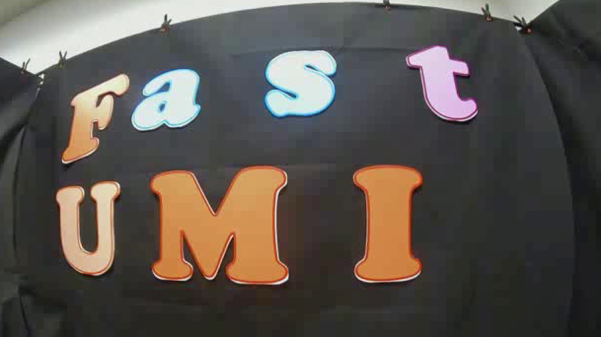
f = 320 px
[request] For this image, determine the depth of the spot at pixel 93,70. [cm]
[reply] 94
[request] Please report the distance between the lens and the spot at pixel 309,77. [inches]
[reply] 32
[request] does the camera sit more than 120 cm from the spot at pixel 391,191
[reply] No.
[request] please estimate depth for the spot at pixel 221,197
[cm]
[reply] 74
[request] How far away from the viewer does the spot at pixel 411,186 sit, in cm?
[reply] 70
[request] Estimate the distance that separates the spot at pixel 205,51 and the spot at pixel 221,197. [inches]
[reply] 20
